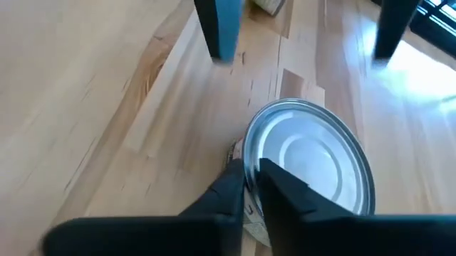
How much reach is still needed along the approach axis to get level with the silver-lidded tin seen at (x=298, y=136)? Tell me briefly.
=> 2 centimeters from the fingertips.
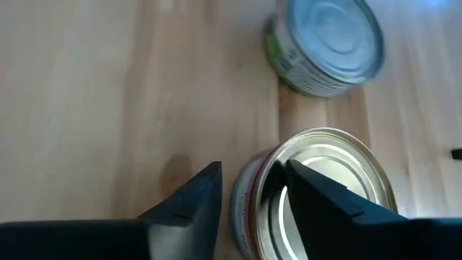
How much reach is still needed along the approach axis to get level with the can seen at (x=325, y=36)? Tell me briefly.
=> 7 centimeters from the fingertips.
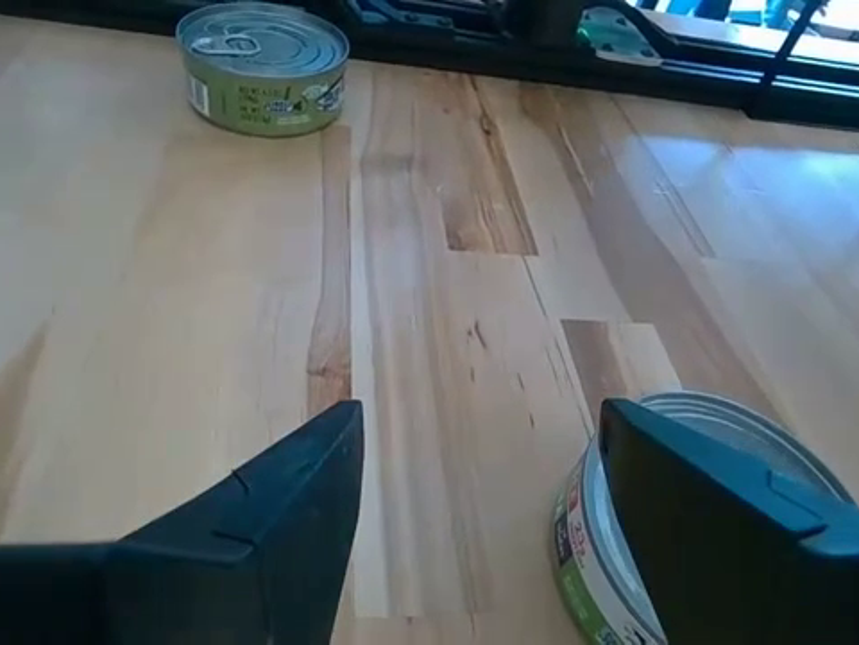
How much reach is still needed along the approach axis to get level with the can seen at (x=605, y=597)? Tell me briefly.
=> 2 centimeters from the fingertips.
